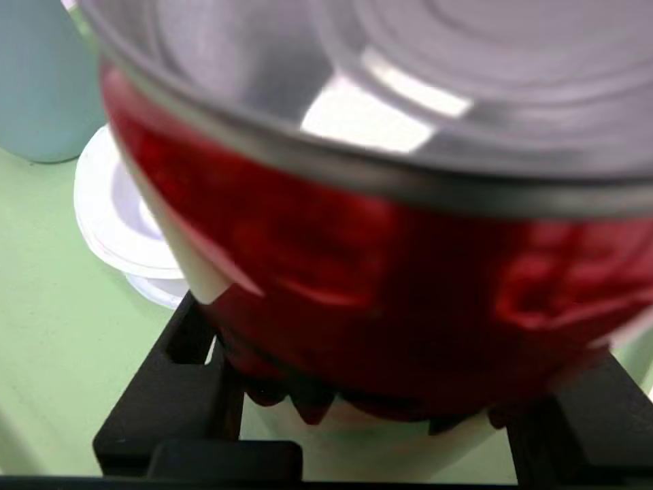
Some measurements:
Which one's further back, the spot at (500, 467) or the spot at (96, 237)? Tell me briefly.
Farther: the spot at (96, 237)
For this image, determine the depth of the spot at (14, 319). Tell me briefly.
Roughly 7.6 in from the viewpoint.
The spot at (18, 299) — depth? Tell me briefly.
About 7.8 in from the camera.
